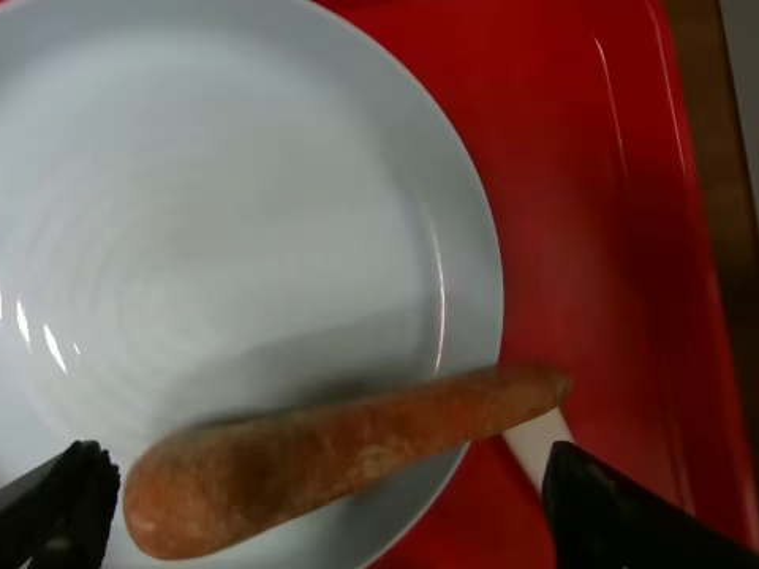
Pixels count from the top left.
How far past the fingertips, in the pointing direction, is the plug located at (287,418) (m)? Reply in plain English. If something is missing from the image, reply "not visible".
not visible
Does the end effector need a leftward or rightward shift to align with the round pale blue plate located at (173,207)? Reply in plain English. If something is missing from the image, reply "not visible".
My answer: left.
